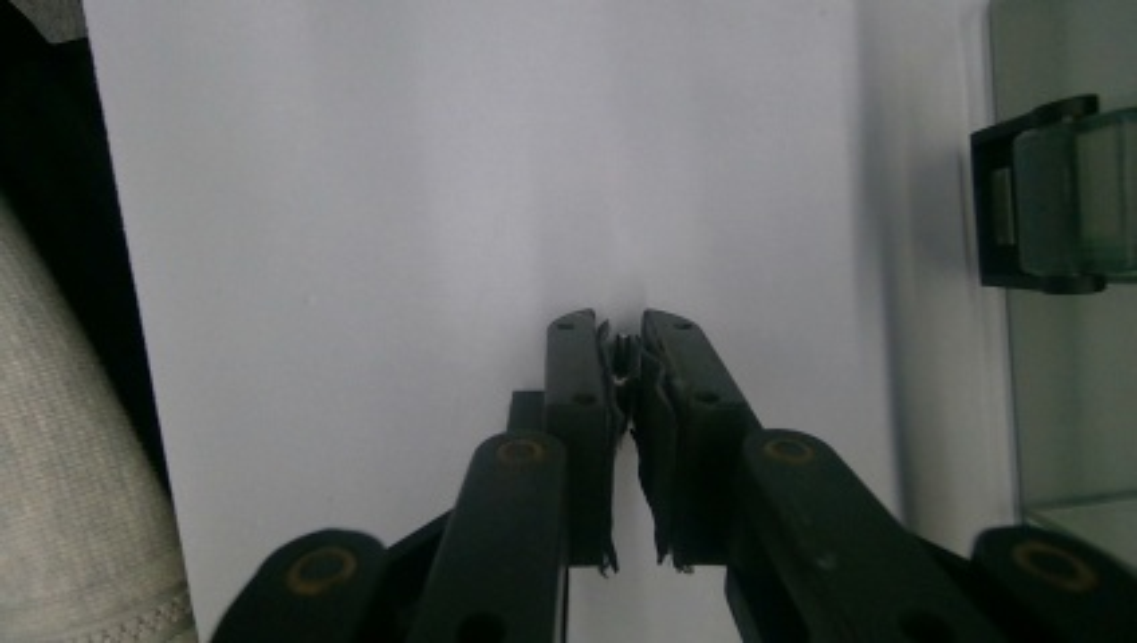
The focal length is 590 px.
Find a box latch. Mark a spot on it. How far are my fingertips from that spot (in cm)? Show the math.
Where the fingertips would meet: at (613, 355), depth ≈ 11.2 cm
Box latch: at (1055, 196), depth ≈ 8.0 cm
Forward = object depth - fingertip depth = 8.0 - 11.2 = -3.2 cm
Right of the fingertips ≈ 5.9 cm
Down from the fingertips ≈ -2.4 cm
Total distance = sqrt(forward^2 + right^2 + down^2) = sqrt((-3.2)^2 + 5.9^2 + (-2.4)^2) = 7.1 cm
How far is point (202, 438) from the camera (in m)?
0.115
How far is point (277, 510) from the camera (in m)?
0.117
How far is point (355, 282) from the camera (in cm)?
11.1
